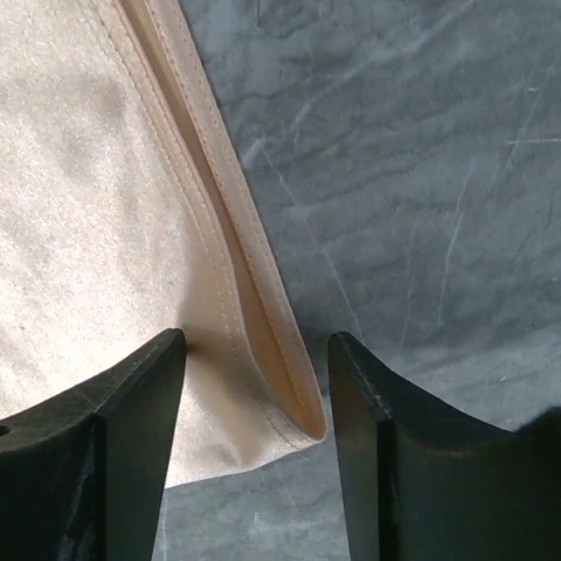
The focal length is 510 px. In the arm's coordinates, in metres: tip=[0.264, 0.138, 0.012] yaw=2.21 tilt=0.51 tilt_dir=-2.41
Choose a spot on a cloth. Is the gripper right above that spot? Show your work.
Cloth: pixel (18, 224)
Where the gripper would land: (258, 336)
Error right in the image ≈ -0.067 m
Error up in the image ≈ 0.034 m
Image right, in the arm's axes = (cos(yaw), sin(yaw)) = (cos(2.21), sin(2.21)) = (-0.597, 0.803)
Image up, in the arm's axes = (-sin(yaw), cos(yaw)) = (-0.803, -0.597)
Move = error right × image right + error up × image up = -0.067 × (-0.597, 0.803) + 0.034 × (-0.803, -0.597) = (0.013, -0.074) m
New position = tip + move = (0.264, 0.138) + (0.013, -0.074) = (0.277, 0.064) m
Distance to move = √(0.013² + (-0.074)²) = 0.075 m
Lined up (within 0.02 m)? 0.075 ≥ 0.02, so no
